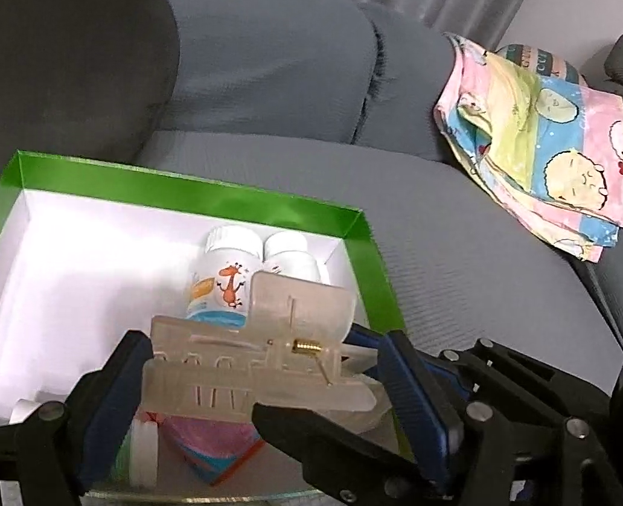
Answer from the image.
What's the distance between the point at 370,20 and the point at 450,460 in millimeters?
631mm
camera to the point at 450,460 distance pls
(in millimeters)
68mm
I want to know how far the point at 370,20 is from the camera. (in millimeters)
526mm
How far is it from the point at 6,61 over to the point at 178,394 in millimeters?
286mm
Would you say the point at 34,351 lies more than 430mm from where the camera is?
no
Depth reading at the point at 178,394 in millimeters?
102mm
Say the depth of the point at 457,120. (in millimeters)
605mm
